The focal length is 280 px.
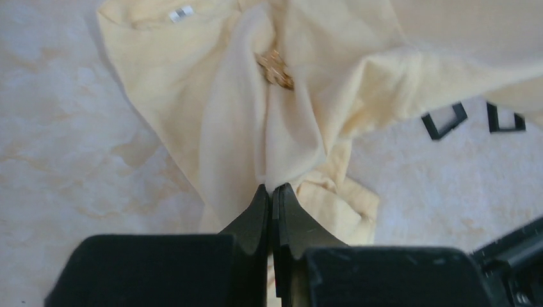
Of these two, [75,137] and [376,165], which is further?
[376,165]

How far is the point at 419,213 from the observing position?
1.201 ft

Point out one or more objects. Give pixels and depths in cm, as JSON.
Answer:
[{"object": "table", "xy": [64, 128], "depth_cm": 24.1}]

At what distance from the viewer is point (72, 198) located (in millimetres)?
240

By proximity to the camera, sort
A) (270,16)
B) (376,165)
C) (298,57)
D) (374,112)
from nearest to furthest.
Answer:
(374,112) → (298,57) → (270,16) → (376,165)

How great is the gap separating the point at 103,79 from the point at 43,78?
0.149ft

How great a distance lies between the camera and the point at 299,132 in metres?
0.165

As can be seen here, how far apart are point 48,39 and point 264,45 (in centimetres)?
19.1

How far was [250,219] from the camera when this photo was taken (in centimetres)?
9.4

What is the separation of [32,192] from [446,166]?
1.552ft

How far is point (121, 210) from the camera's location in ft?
0.827

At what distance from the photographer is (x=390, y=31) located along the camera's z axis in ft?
0.621

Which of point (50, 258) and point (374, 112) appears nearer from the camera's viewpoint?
point (374, 112)

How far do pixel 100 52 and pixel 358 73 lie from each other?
9.25 inches

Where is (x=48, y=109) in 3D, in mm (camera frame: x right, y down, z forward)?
(-198, -38, 238)

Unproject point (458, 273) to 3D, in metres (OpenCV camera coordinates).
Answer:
(0.021, 0.014, 0.031)

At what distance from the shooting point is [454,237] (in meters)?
0.384

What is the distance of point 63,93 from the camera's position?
24.3cm
